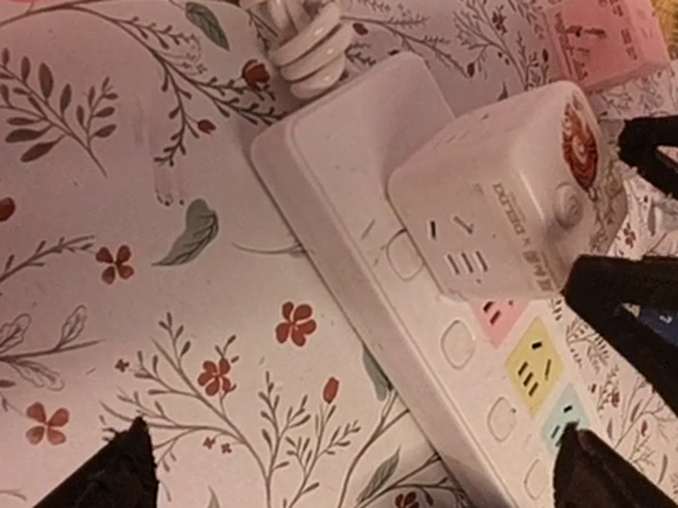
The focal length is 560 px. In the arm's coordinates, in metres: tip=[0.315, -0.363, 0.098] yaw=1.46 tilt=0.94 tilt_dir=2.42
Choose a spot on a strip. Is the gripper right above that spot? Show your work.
Strip: pixel (360, 228)
Where the gripper would land: (176, 406)
Offset right in the image ≈ 0.050 m
Offset up in the image ≈ 0.060 m
Image right, in the arm's axes = (cos(yaw), sin(yaw)) = (cos(1.46), sin(1.46)) = (0.111, 0.994)
Image up, in the arm's axes = (-sin(yaw), cos(yaw)) = (-0.994, 0.111)
Move = offset right × image right + offset up × image up = 0.050 × (0.111, 0.994) + 0.060 × (-0.994, 0.111) = (-0.054, 0.056) m
Target = tip + move = (0.315, -0.363) + (-0.054, 0.056) = (0.261, -0.307) m
Distance to move = √((-0.054)² + 0.056²) = 0.078 m
Lined up (within 0.02 m)? 0.078 ≥ 0.02, so no
